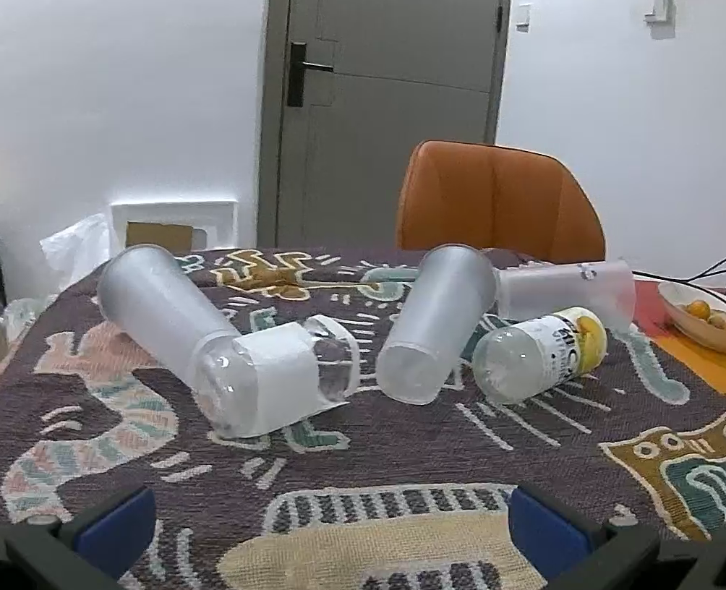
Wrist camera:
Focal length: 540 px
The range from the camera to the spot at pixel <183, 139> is 5.5 ft.
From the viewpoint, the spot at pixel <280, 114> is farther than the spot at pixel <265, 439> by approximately 4.6 ft.
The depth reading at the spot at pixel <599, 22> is 4.2 ft.
